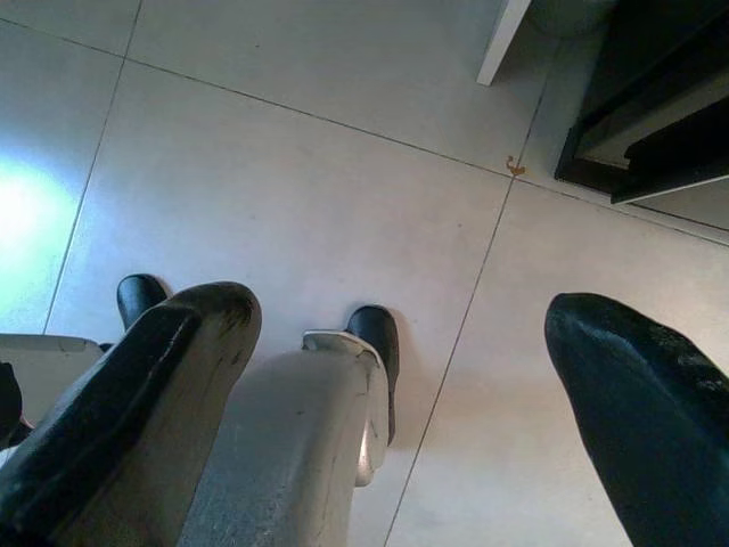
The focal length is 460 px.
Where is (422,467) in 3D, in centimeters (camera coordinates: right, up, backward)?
(8.0, -27.6, -63.8)

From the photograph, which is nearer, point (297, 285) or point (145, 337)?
point (145, 337)

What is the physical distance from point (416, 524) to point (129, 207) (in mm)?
604

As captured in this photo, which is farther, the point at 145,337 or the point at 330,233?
the point at 330,233

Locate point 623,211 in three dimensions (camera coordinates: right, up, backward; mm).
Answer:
(339, 75, -599)

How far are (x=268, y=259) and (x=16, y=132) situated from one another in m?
0.405

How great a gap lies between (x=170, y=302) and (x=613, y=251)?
0.638 meters

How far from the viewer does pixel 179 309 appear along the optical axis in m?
0.075

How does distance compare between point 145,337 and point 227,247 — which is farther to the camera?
point 227,247

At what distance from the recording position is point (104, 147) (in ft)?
2.124

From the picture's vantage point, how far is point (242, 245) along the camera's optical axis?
64.4 centimetres

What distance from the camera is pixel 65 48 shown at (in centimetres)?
64.5

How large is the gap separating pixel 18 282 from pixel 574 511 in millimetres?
852

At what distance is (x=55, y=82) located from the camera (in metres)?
0.648

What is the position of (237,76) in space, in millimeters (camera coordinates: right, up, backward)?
(-173, 263, -630)

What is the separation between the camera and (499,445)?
0.624m

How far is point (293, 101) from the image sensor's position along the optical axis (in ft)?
2.059

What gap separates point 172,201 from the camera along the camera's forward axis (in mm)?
649

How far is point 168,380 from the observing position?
6.4cm

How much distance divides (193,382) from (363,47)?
63.2cm
